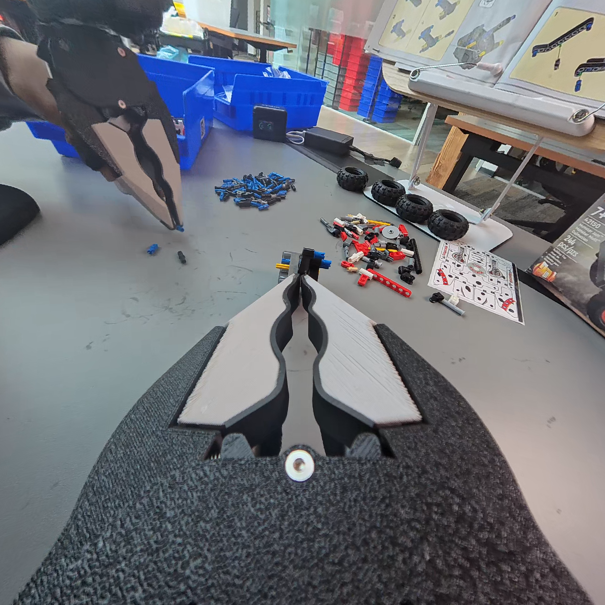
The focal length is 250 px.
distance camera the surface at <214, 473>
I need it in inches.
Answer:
about 2.0 inches
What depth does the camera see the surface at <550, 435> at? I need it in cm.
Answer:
about 19.3 centimeters
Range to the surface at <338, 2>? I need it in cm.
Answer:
about 387.2 centimeters
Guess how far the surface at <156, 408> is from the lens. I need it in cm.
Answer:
about 6.7 centimeters
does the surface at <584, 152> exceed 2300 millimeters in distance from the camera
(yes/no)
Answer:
no
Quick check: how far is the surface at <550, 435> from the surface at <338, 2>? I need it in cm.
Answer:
about 595.6 centimeters
